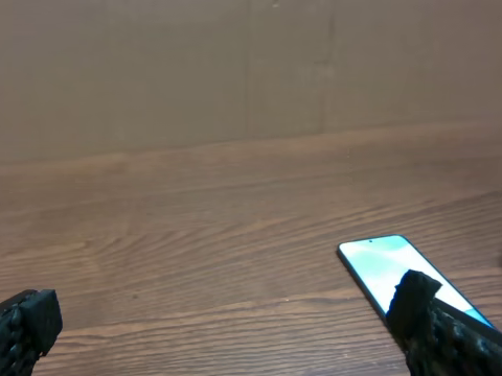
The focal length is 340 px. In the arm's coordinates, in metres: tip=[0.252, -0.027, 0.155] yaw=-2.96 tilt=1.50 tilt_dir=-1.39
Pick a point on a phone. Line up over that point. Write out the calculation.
Phone: pixel (379, 259)
Going straight down, the gripper lands: below the image
Offset right in the image ≈ 0.159 m
Offset up in the image ≈ 0.189 m
Image right, in the arm's axes = (cos(yaw), sin(yaw)) = (cos(-2.96), sin(-2.96)) = (-0.984, -0.181)
Image up, in the arm's axes = (-sin(yaw), cos(yaw)) = (0.181, -0.984)
Move = offset right × image right + offset up × image up = 0.159 × (-0.984, -0.181) + 0.189 × (0.181, -0.984) = (-0.122, -0.215) m
Target = tip + move = (0.252, -0.027) + (-0.122, -0.215) = (0.130, -0.242) m
Length of the move = √((-0.122)² + (-0.215)²) = 0.247 m
Lined up before the move (within 0.02 m)? 0.247 ≥ 0.02, so no
